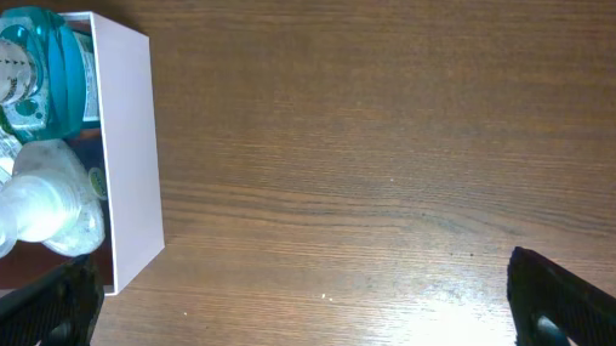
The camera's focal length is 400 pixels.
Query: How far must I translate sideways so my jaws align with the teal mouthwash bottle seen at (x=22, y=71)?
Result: left: 0.14 m
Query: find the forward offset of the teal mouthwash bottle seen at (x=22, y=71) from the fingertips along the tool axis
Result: 0.12 m
